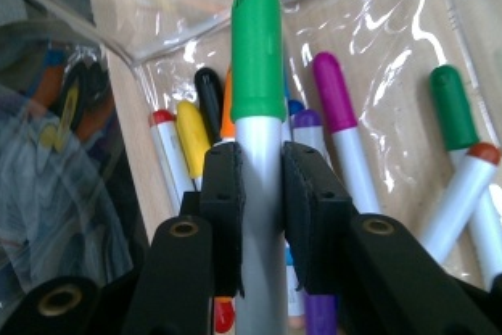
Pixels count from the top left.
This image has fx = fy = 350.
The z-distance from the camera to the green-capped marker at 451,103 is 7.5 inches.
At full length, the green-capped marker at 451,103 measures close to 1.8 inches.
